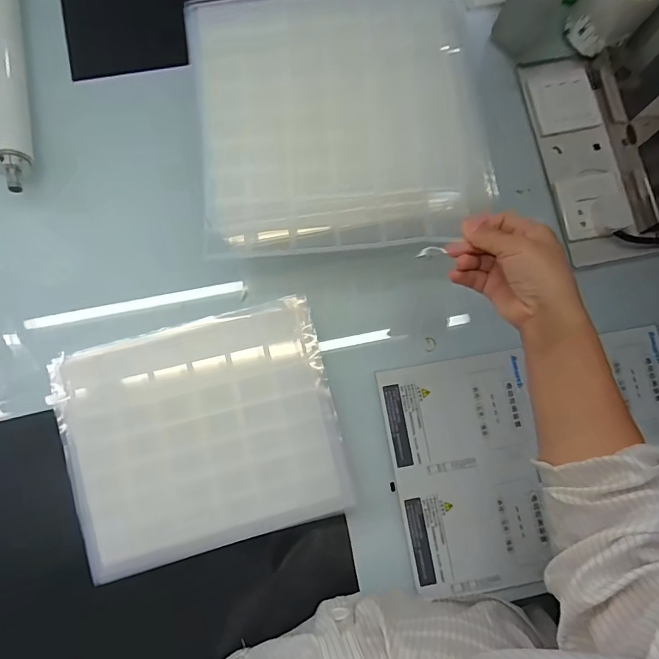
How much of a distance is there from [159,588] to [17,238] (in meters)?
0.477

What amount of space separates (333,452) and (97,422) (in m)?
0.253

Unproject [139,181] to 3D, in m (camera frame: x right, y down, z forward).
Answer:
(-0.227, -0.173, 0.525)

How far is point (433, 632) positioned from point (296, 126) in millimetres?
477

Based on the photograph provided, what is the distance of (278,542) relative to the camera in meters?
0.598

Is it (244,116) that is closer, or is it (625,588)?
(625,588)

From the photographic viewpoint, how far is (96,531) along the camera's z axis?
1.423 ft

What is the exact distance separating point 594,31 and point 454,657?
0.771 m

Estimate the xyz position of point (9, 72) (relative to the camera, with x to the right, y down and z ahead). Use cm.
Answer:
(-39.8, -31.7, 55.6)

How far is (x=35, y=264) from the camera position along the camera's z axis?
0.538 metres

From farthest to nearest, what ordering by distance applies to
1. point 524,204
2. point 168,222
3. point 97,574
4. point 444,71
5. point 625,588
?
1. point 524,204
2. point 168,222
3. point 444,71
4. point 97,574
5. point 625,588

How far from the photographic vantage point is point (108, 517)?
434mm

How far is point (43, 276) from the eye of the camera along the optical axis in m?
0.537

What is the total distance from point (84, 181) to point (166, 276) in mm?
149

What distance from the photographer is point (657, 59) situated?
23.88 inches

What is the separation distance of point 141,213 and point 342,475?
39.2cm

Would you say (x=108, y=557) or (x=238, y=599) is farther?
(x=238, y=599)

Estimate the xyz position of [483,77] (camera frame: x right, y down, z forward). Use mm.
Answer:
(220, -357, 641)

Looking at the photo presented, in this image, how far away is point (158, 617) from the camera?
1.718ft

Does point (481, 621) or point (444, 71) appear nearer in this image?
point (481, 621)

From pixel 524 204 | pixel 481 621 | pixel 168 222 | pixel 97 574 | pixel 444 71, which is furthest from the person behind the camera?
pixel 524 204

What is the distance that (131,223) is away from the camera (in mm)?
539

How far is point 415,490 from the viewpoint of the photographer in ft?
1.625
